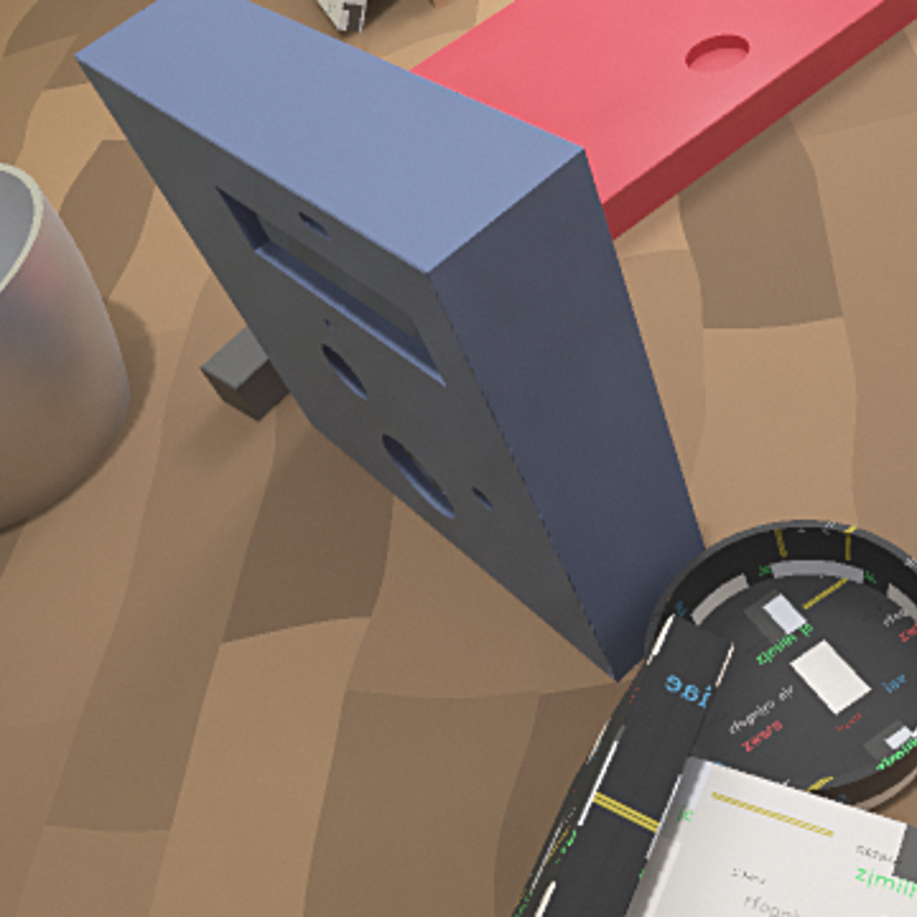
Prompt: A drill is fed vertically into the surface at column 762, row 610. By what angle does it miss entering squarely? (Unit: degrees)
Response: 0

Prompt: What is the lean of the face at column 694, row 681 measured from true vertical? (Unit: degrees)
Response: 64

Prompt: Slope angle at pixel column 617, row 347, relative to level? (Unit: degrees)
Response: 90

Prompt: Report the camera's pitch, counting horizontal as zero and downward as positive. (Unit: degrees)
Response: 45

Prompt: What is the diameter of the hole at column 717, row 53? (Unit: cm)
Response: 3

